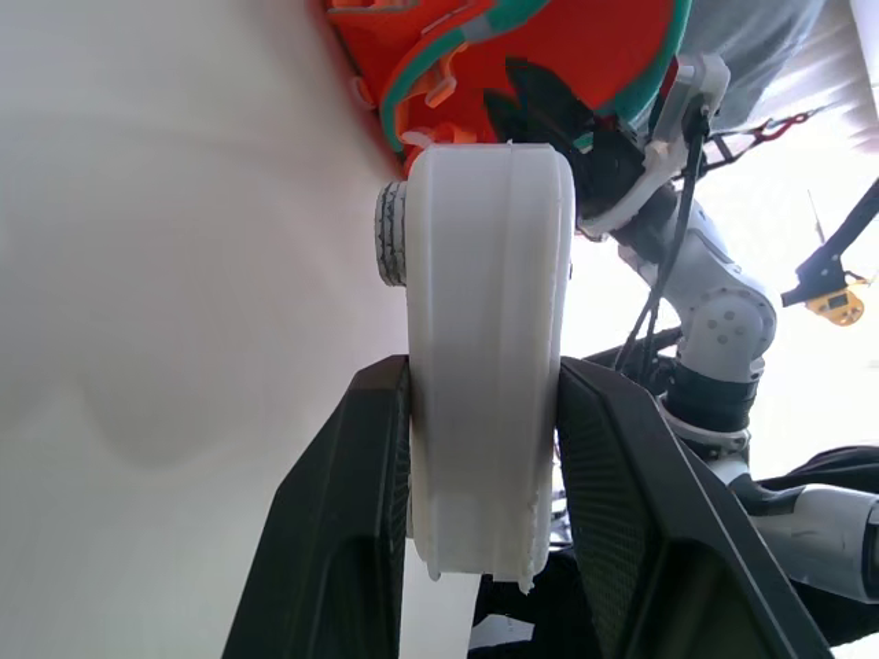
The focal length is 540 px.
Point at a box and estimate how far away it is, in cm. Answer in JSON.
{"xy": [489, 273], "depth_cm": 8.1}
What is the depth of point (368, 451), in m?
0.067
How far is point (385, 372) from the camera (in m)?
0.086
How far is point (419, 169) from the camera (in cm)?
8.5
